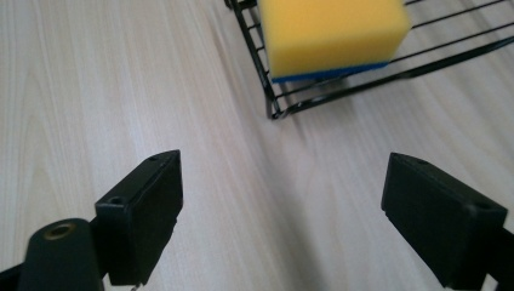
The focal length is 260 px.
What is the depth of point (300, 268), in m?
0.157
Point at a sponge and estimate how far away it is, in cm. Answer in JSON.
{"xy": [332, 38], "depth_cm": 12.5}
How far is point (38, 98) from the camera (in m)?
0.204
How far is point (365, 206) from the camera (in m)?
0.165
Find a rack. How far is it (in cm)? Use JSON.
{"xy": [486, 15], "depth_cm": 20.1}
